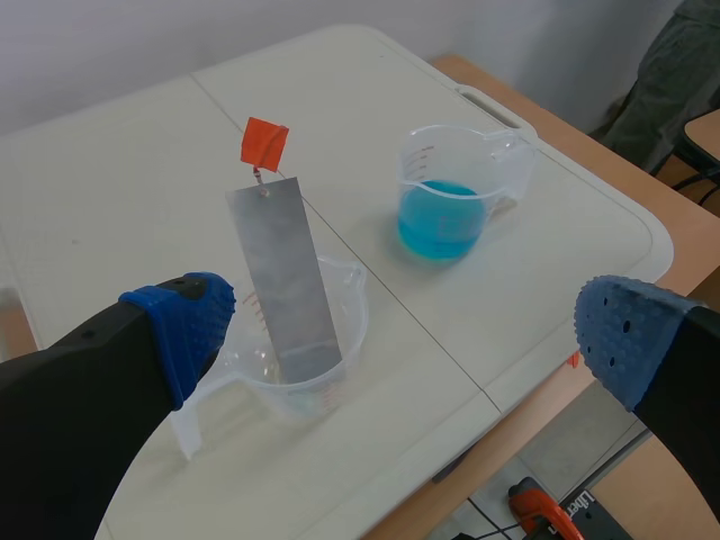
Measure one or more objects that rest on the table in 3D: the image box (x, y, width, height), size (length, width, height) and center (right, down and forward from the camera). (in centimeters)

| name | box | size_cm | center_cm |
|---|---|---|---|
| clear plastic measuring cup | [398, 125, 136, 135] | [12.3, 8.9, 8.4] | [9.4, -6.3, 38.2] |

